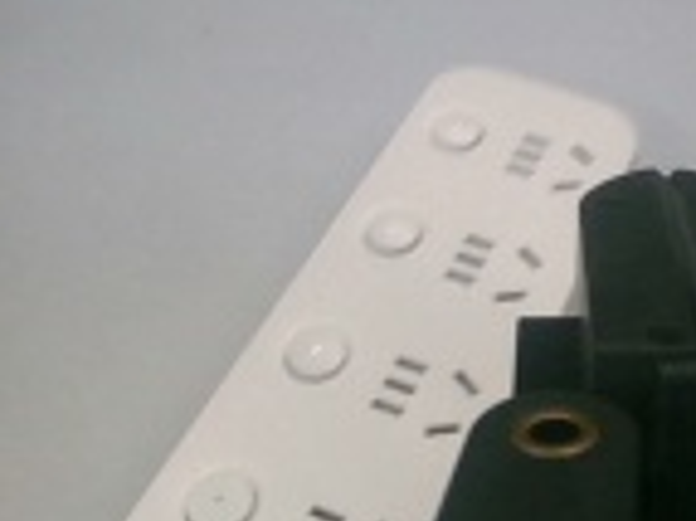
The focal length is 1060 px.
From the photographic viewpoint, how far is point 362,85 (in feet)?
1.25

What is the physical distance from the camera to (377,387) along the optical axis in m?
0.27

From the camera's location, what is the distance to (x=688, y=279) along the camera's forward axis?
8.3 centimetres

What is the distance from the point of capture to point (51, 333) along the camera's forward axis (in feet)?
1.05

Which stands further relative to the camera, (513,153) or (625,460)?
(513,153)

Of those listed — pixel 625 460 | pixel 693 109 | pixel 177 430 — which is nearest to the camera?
pixel 625 460

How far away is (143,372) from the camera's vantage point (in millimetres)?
310

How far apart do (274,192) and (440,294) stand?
0.09 m

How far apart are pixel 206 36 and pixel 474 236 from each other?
0.16 meters

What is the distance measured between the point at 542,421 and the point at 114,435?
0.24 m

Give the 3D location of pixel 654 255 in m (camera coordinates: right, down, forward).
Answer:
(0.026, 0.000, 0.087)

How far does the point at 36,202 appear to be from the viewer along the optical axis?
35.3 cm

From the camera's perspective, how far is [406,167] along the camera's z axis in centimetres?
31.3

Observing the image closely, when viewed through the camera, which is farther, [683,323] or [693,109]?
[693,109]

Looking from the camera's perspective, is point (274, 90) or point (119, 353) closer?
point (119, 353)

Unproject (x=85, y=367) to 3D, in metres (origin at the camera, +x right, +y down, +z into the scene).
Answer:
(-0.070, 0.029, 0.312)

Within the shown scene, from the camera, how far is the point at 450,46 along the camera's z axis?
1.297ft

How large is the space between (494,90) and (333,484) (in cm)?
14.2

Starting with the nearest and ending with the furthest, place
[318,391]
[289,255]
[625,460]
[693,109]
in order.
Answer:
[625,460]
[318,391]
[289,255]
[693,109]

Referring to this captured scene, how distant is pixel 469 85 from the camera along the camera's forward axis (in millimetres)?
334

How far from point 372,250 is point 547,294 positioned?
0.05m

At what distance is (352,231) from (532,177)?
0.06 m

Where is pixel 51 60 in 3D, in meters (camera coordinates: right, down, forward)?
(-0.103, -0.072, 0.397)
